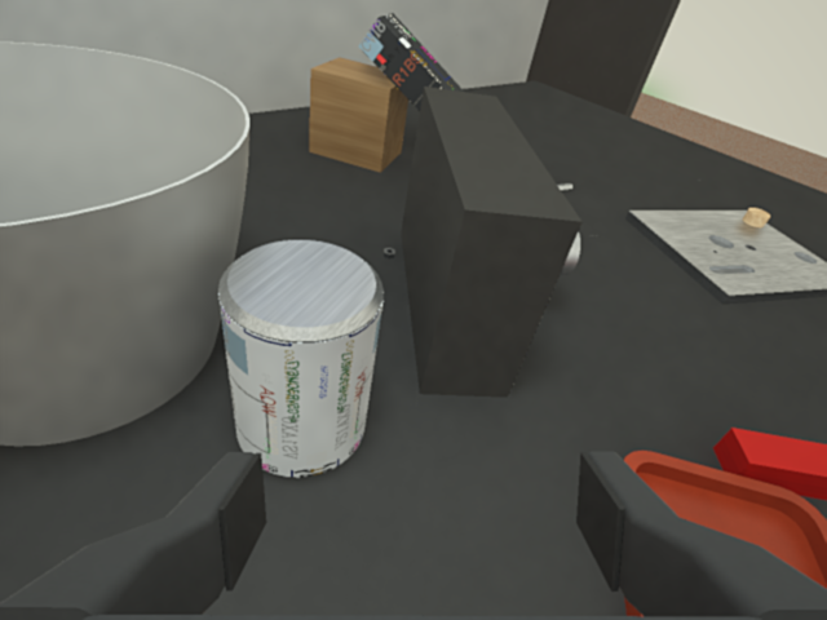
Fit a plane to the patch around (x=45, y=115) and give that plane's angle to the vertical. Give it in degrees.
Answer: 10
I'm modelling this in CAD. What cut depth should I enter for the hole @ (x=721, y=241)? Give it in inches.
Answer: 0.2
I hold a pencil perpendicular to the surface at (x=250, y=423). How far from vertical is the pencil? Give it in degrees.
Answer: 90
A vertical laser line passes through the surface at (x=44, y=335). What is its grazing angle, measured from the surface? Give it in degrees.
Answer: 11
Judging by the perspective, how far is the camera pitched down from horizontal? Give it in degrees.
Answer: 39
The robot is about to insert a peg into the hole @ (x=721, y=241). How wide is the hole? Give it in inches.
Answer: 1.1
